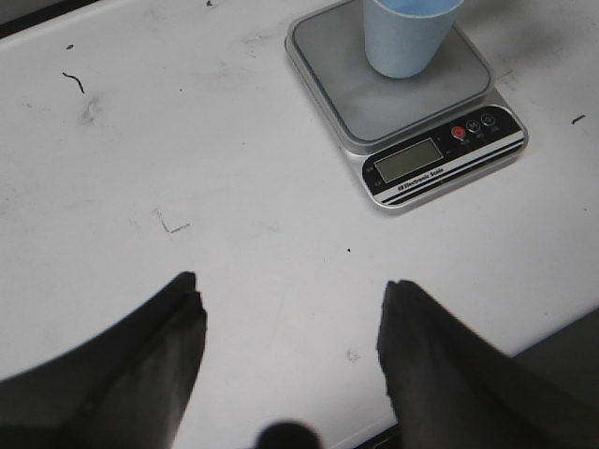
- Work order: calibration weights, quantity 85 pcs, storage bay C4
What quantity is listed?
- 85 pcs
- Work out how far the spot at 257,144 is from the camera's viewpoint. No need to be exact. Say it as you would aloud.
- Sixteen inches
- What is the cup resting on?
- On the electronic scale.
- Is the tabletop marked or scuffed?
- Yes, the white surface has several dark marks and scuffs.
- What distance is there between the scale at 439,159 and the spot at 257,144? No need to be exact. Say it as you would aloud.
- Six inches
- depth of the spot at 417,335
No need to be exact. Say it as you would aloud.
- Four inches
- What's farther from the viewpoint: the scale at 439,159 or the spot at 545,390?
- The scale at 439,159
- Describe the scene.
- A silver electronic scale with a light blue cup on it sits near the top right of a scuffed white surface. The scale has a small display and a few buttons on a black panel. Blurry dark gripper fingers reach in from the bottom edge.
